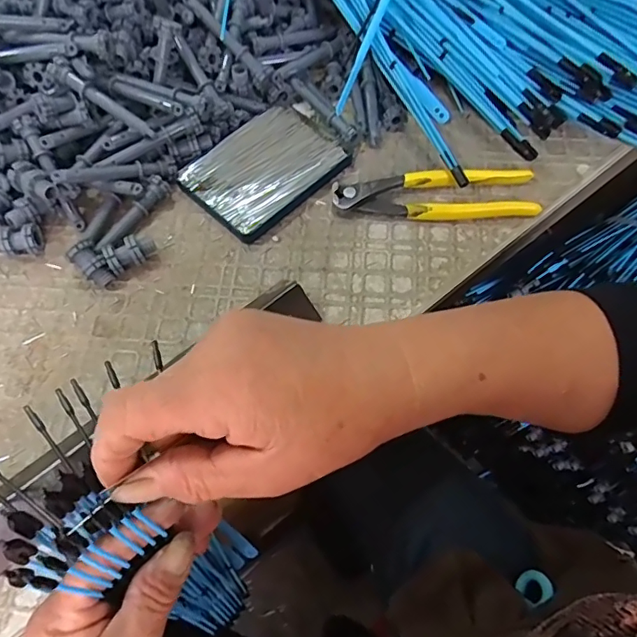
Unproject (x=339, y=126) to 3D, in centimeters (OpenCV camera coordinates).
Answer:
(1.9, -17.1, 47.1)

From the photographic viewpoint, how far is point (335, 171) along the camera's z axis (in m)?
0.453

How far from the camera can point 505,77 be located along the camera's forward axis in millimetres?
449

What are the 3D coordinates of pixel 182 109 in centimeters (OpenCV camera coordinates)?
(-11.3, -17.3, 44.0)

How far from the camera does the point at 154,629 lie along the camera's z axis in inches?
8.92

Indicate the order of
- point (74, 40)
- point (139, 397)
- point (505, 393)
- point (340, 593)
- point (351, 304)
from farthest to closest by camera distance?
point (340, 593) → point (74, 40) → point (351, 304) → point (505, 393) → point (139, 397)

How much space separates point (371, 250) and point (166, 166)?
190 millimetres

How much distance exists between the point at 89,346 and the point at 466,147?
0.362 meters

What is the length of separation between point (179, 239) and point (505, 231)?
0.875 feet

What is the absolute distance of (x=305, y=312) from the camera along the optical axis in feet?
1.235

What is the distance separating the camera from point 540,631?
0.824ft

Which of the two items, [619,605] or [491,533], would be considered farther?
[491,533]

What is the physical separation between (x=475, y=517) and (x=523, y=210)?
292 mm

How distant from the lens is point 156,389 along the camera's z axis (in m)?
0.173

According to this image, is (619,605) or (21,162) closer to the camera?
(619,605)

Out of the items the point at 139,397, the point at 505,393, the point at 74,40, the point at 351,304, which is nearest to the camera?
the point at 139,397

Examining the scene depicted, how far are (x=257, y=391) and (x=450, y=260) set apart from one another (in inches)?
10.92

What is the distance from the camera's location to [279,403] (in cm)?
17.7

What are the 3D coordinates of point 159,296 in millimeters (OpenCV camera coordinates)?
(-123, -16, 404)

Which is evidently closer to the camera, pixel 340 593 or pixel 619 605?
pixel 619 605

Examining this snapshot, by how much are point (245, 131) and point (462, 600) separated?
1.378 feet

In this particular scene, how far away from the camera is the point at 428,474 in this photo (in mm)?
514

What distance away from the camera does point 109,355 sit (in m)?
0.382
